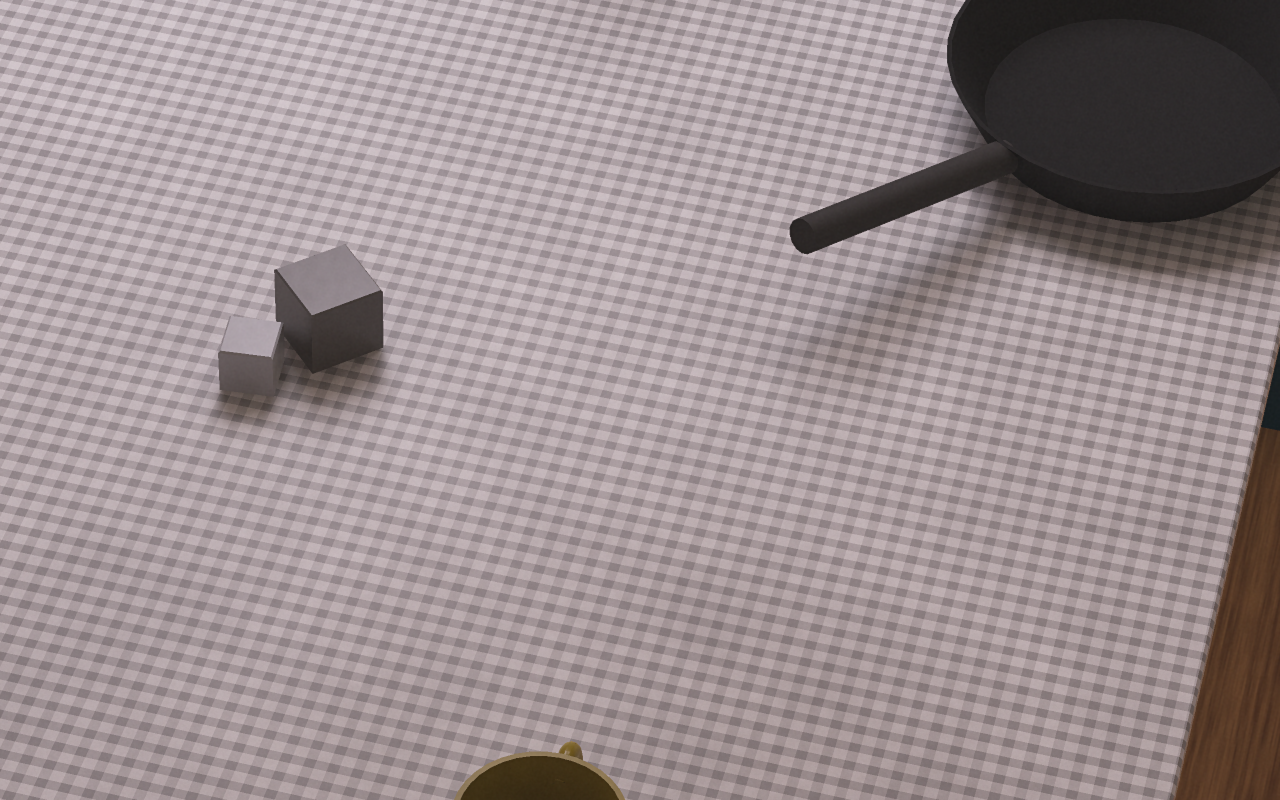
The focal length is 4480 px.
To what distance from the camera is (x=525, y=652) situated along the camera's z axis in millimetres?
2450

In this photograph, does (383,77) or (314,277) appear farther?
(383,77)

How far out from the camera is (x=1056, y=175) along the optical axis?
2682 mm

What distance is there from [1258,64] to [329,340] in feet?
2.094

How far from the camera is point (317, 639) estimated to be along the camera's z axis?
96.53 inches

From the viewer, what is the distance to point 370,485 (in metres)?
2.537

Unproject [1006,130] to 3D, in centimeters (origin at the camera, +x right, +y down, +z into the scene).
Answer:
(22.7, -16.7, 276.9)

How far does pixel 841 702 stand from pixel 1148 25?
0.617m

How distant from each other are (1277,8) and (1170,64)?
0.246 feet

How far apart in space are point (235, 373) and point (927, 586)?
41.8 centimetres

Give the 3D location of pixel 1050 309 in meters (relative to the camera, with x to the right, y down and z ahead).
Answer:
(0.244, -0.054, 2.661)

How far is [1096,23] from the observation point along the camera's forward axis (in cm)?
284.6

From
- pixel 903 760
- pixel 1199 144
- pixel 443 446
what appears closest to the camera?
pixel 903 760

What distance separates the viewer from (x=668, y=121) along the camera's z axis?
109.09 inches

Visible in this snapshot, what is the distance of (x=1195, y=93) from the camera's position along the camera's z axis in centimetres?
280.0

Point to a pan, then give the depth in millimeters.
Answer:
[1099, 111], 2785 millimeters

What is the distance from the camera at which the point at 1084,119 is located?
277.9cm

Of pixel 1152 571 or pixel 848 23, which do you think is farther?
pixel 848 23
